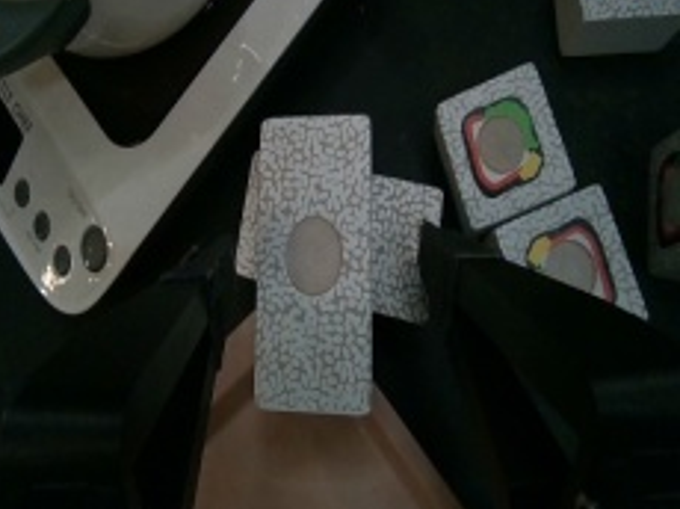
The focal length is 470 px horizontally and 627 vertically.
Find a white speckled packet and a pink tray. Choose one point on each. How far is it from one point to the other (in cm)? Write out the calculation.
White speckled packet: at (317, 264), depth: about 15.4 cm
Pink tray: at (335, 486), depth: about 16.8 cm
Offset in the image plane: about 6.3 cm
Depth offset = 16.8 - 15.4 = 1.4 cm
Distance = sqrt(offset in the image plane^2 + depth offset^2) = sqrt(6.3^2 + 1.4^2) = 6.5 cm
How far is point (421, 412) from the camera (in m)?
0.171
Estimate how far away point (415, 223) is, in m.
0.160
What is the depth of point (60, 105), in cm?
19.5
